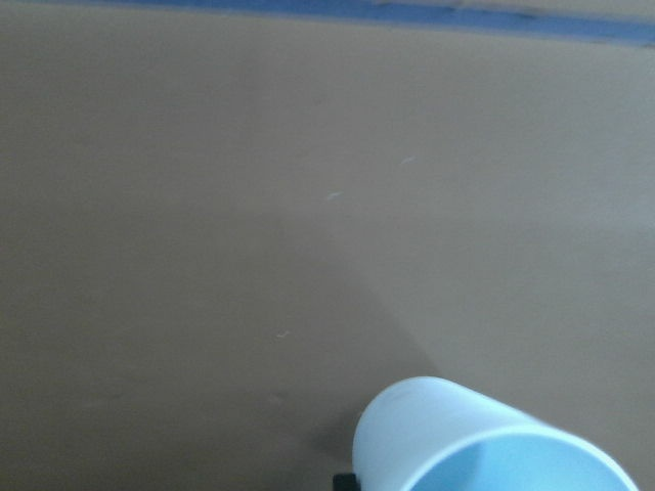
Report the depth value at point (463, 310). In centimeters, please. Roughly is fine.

21 centimeters, roughly.

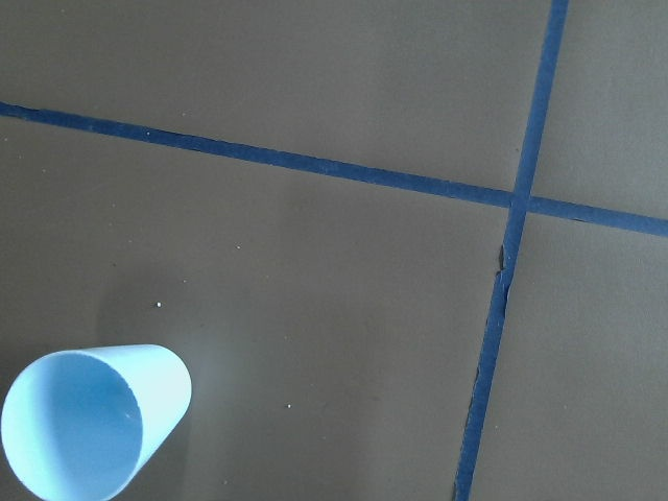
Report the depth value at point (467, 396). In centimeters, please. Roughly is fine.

30 centimeters, roughly.

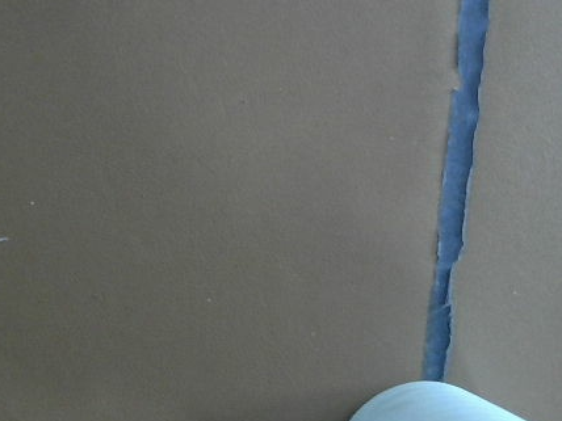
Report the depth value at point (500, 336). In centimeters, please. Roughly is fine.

19 centimeters, roughly.

